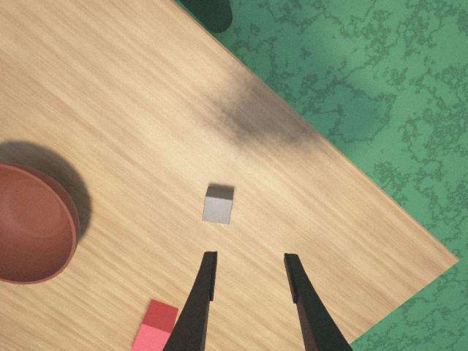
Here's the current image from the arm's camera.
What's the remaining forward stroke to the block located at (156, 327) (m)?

0.105 m or so.

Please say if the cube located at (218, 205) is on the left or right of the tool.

The answer is left.

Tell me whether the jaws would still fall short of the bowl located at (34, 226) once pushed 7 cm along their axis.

yes

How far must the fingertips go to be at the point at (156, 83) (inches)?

7.4 in.

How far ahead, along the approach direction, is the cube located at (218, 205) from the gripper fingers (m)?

The cube located at (218, 205): 0.115 m.

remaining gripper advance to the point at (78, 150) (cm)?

About 14.5 cm, forward only.

